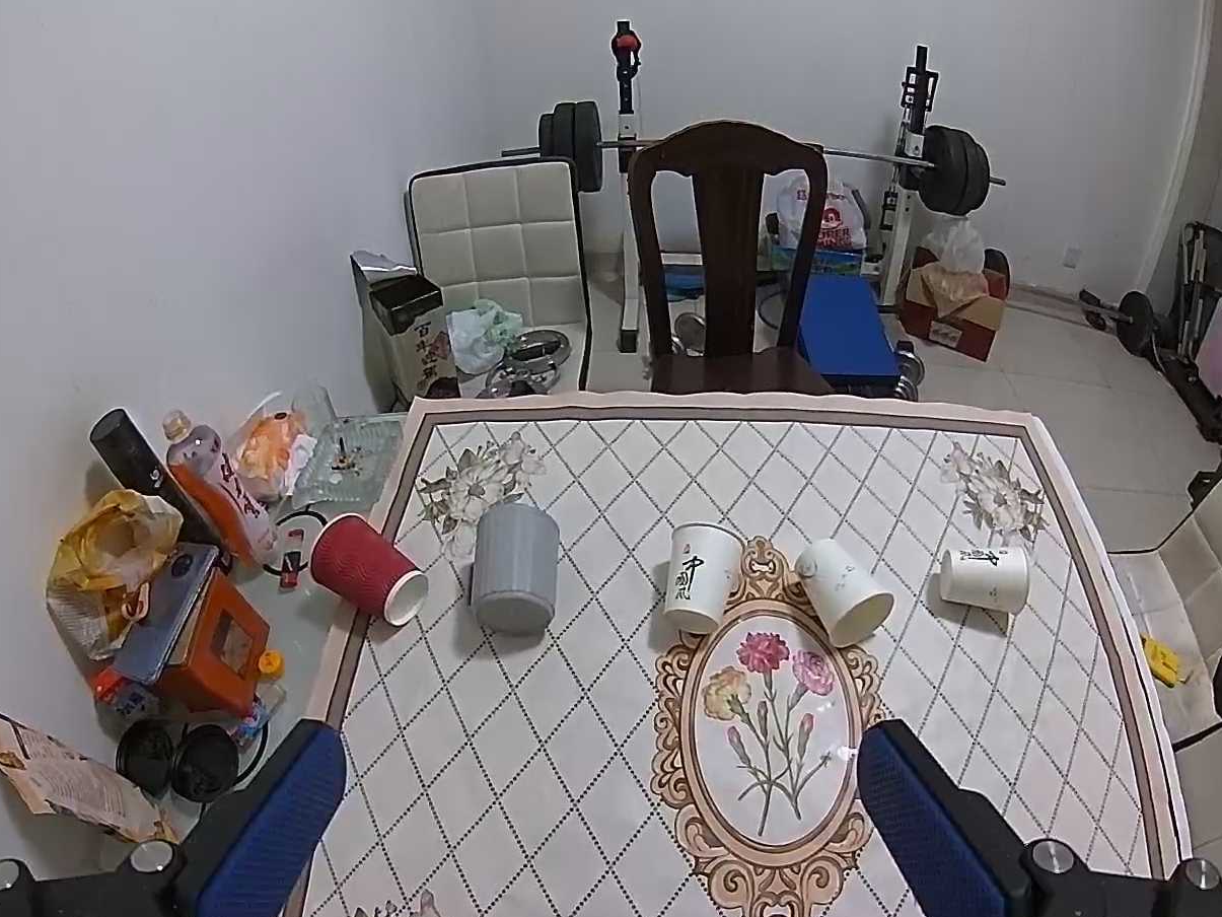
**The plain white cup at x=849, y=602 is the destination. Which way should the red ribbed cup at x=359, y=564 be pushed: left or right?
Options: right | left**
right

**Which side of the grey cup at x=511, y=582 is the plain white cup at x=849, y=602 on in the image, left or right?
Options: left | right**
right

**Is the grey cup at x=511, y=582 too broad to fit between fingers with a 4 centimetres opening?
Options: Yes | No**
Yes

